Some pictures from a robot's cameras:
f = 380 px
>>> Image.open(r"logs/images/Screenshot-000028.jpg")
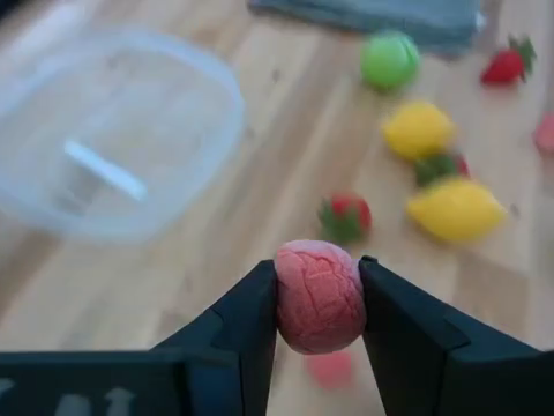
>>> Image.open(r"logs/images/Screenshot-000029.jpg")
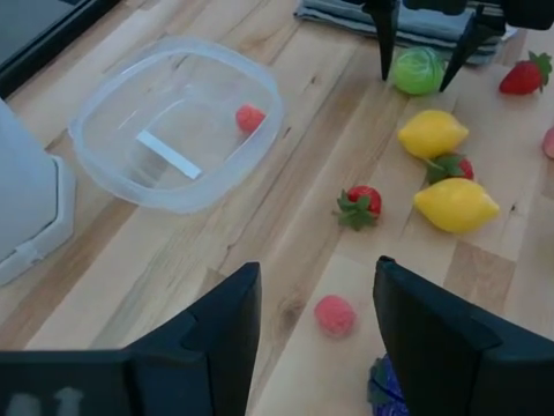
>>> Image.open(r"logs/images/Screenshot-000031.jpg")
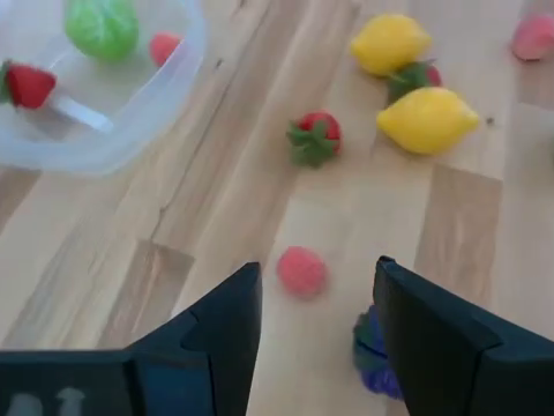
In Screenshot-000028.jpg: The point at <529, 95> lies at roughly 13.5 inches from the camera.
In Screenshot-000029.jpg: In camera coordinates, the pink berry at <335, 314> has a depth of 10.4 inches.
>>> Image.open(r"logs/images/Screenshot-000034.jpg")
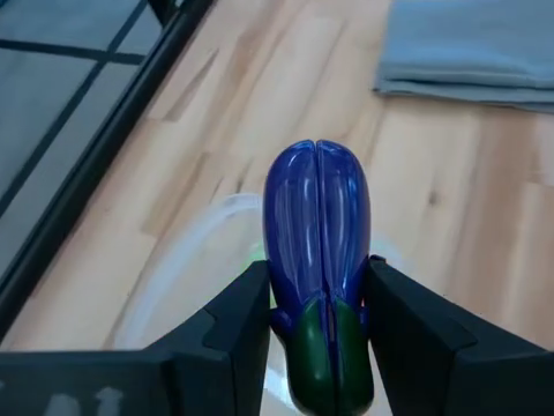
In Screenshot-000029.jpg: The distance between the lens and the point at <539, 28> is 12.0 inches.
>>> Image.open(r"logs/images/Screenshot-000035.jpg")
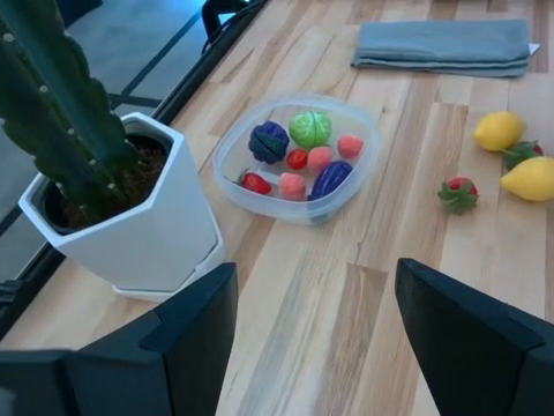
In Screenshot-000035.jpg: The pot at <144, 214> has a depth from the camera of 10.9 inches.
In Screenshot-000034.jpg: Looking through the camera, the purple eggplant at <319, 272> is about 3.7 inches away.
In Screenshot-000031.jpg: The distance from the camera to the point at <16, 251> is 9.5 inches.
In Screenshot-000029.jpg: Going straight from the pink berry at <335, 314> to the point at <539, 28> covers 11.3 inches.
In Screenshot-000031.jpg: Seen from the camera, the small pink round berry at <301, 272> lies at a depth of 8.3 inches.
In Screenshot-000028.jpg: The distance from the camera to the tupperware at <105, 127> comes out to 12.4 inches.
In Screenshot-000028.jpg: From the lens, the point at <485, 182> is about 11.5 inches away.
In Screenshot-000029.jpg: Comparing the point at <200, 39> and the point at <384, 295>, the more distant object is the point at <200, 39>.
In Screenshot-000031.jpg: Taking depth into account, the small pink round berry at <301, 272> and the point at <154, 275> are 3.7 inches apart.
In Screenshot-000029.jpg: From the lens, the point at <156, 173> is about 13.9 inches away.
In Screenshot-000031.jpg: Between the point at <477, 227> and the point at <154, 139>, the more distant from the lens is the point at <154, 139>.
